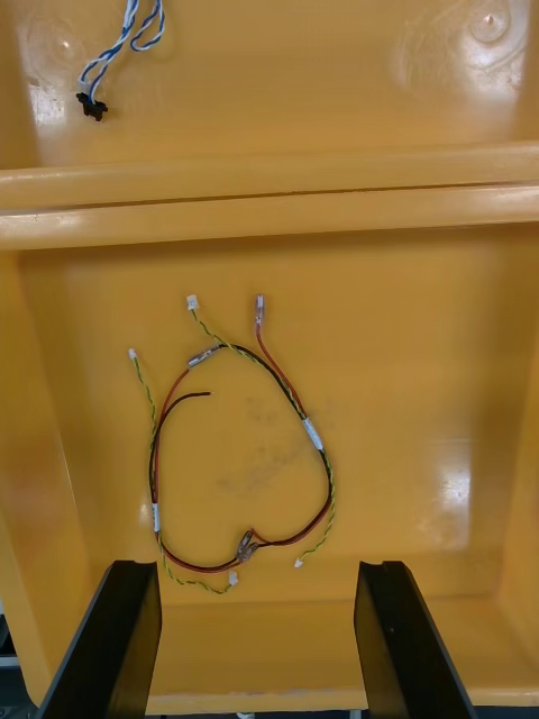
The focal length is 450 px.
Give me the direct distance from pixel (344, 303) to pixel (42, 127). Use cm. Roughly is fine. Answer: 19 centimetres
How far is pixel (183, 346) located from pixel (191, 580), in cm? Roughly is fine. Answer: 18 centimetres
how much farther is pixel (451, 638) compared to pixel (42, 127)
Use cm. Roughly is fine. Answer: 8 centimetres
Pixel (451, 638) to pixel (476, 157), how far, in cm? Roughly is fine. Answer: 31 centimetres
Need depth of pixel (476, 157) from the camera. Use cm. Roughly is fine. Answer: 17 centimetres
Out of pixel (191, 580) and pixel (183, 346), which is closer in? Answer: Pixel (183, 346)
